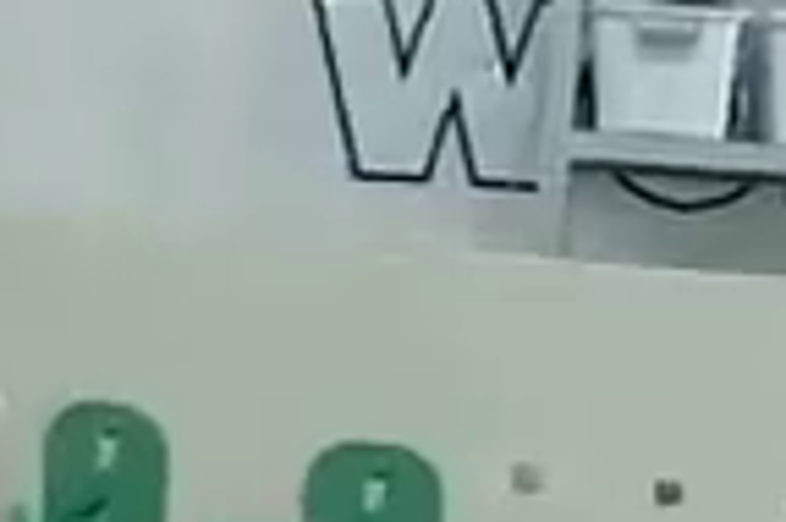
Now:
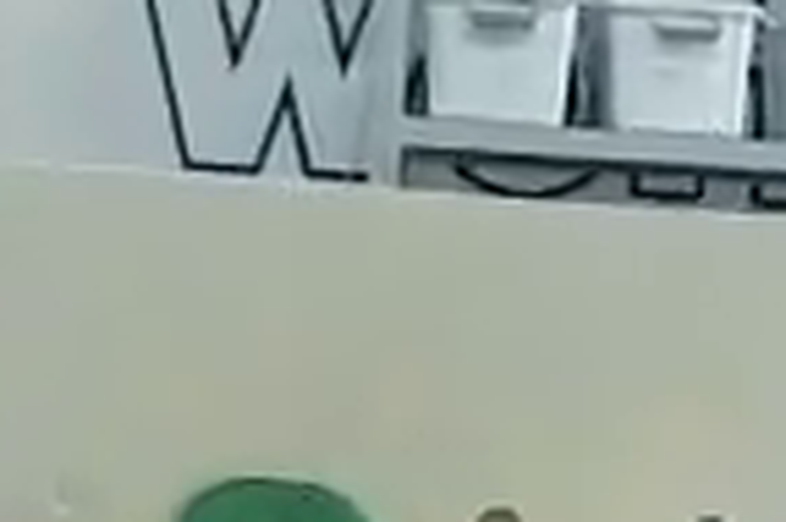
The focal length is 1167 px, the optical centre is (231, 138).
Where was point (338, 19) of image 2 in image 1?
[504, 30]
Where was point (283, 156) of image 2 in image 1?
[450, 166]
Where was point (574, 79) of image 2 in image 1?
[735, 93]
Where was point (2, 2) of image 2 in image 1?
[176, 15]
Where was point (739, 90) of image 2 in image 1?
out of view
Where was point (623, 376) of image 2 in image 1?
out of view
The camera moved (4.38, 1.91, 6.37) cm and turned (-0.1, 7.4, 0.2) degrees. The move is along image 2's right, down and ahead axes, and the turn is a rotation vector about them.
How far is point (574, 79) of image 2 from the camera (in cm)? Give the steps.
In image 1: (735, 93)
Lens distortion: too large to triangulate
Depth by eye ≈ 209.7 cm
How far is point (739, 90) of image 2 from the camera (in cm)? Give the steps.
In image 1: out of view, so can't triangulate
Depth by eye ≈ 200.0 cm
